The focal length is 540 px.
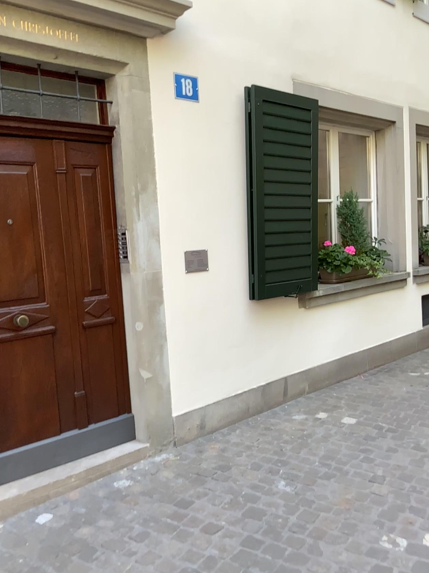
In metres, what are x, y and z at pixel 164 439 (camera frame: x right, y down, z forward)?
(-0.33, 0.99, 3.51)

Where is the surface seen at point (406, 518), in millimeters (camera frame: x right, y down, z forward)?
(929, 1125, 2627)

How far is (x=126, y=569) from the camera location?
2288 mm

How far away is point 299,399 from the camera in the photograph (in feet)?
14.4

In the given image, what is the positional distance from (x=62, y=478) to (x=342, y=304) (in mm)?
2887

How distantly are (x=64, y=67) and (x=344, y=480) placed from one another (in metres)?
2.80

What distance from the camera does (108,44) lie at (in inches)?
123

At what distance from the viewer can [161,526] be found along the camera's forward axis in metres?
2.61

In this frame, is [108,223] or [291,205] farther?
[291,205]

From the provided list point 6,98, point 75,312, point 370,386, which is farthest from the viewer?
point 370,386

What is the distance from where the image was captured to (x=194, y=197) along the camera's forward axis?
364cm

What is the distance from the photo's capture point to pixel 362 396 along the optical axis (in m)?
4.37

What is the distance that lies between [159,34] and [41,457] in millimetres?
2590

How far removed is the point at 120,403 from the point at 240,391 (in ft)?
3.09

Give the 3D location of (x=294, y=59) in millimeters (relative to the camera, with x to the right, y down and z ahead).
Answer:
(628, -1785, 4304)

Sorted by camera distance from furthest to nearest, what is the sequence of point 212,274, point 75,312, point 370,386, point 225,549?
point 370,386 → point 212,274 → point 75,312 → point 225,549

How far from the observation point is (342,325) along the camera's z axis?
4.90m

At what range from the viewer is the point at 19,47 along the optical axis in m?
2.81

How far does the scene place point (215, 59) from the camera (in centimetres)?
371

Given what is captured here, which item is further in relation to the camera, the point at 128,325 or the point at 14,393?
the point at 128,325

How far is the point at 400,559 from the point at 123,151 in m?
2.60

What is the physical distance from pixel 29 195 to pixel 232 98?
1630 millimetres

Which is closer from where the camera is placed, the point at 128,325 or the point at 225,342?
the point at 128,325
